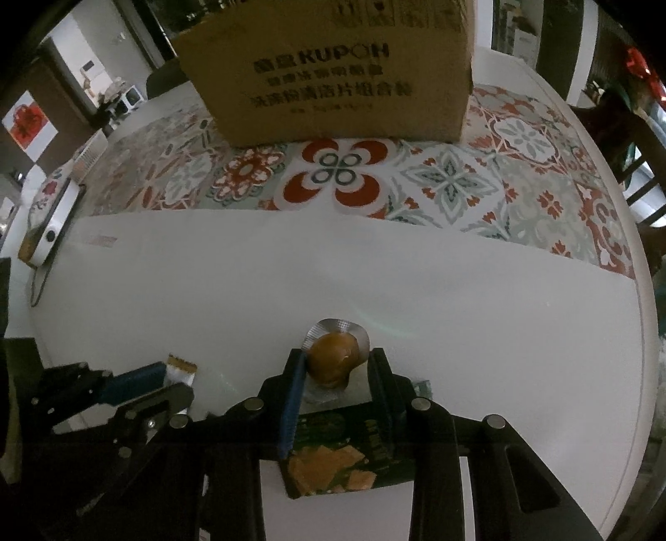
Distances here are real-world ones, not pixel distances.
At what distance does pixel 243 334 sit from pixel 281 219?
3.38 inches

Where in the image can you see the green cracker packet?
[333,462]

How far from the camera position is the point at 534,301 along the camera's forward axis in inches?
4.88

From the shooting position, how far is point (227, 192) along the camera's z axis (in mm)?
207

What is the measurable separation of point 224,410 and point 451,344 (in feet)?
0.451

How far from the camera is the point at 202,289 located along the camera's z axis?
17.0cm

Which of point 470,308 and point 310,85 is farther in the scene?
point 310,85

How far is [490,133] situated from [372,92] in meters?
0.127

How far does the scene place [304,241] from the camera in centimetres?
16.8

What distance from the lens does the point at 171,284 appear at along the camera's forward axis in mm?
179

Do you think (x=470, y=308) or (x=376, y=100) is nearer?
(x=470, y=308)

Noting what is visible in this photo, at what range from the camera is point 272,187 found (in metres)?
0.196

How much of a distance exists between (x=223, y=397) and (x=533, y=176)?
0.292 metres

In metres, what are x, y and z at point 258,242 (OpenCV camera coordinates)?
(-0.056, -0.031, 0.175)

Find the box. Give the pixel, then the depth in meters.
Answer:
(333,79), 0.145 meters

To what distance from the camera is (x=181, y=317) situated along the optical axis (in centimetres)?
16.5

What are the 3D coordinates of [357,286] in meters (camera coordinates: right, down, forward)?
(0.012, 0.000, 0.149)

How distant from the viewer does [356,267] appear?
0.505ft

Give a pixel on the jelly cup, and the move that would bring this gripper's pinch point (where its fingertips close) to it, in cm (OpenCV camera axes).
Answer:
[335,360], offset (-0.2, -0.3, -1.7)
